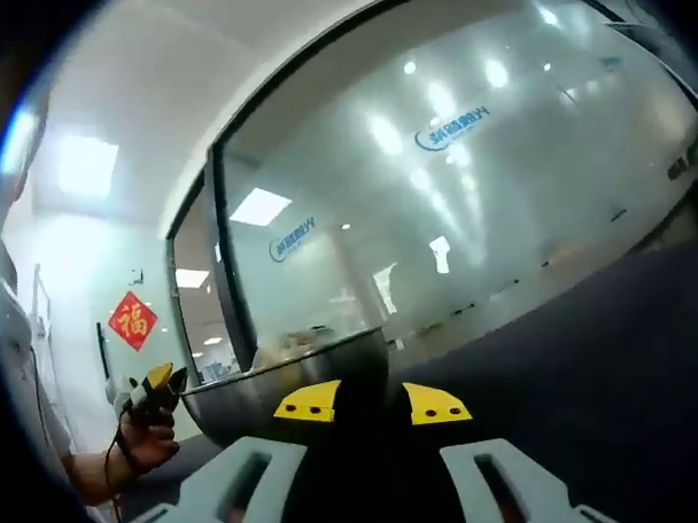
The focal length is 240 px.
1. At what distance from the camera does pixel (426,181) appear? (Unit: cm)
61.8 cm
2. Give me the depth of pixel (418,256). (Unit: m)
0.616 m
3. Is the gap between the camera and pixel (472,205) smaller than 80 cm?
yes
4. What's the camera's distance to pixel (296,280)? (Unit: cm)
83.3 cm
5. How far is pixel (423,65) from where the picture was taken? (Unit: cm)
63.9 cm
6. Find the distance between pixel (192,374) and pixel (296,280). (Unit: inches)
51.7 in
